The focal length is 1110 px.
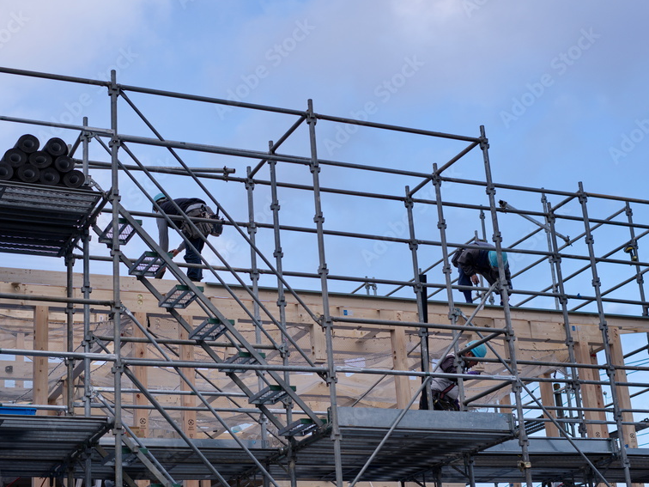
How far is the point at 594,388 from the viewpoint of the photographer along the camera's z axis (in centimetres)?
1971

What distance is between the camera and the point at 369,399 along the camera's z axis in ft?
63.6

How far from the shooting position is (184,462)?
13.4 metres

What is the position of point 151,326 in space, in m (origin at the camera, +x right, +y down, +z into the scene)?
(-2.58, 1.24, 16.49)

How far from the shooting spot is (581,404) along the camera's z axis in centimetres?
1837

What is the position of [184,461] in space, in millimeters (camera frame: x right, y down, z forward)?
(-1699, 2639, 13372)

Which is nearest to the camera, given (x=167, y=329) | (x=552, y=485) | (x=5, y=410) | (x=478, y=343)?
(x=5, y=410)

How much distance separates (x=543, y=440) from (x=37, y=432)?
716 centimetres

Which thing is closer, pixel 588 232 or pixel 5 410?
pixel 5 410

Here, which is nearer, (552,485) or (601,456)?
(601,456)

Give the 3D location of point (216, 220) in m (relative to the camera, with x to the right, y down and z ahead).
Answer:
(-1.40, -0.30, 14.36)

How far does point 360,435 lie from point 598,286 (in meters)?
5.72

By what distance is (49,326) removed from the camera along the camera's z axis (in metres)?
17.5

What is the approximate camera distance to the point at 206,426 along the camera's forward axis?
62.7ft

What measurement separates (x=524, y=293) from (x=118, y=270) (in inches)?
273

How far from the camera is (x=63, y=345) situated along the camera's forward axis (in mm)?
17792

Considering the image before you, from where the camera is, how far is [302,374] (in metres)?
17.5

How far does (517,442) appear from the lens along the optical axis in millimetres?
15186

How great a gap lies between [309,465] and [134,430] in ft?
8.24

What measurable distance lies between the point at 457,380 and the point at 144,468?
4568 mm

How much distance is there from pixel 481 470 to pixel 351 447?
11.3 ft

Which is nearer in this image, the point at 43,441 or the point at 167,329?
the point at 43,441

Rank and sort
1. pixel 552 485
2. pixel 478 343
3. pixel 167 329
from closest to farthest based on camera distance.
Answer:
1. pixel 478 343
2. pixel 167 329
3. pixel 552 485
